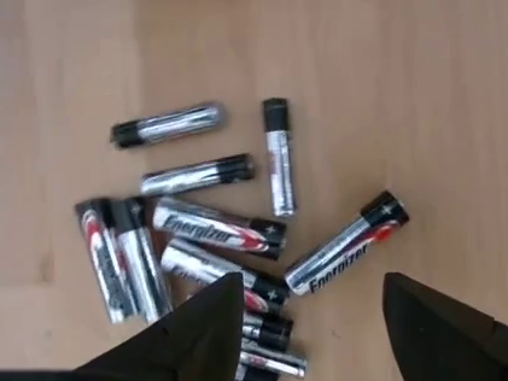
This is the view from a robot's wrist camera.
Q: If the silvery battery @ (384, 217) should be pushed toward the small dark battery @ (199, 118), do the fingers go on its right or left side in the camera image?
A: right
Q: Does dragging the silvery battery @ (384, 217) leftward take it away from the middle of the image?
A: no
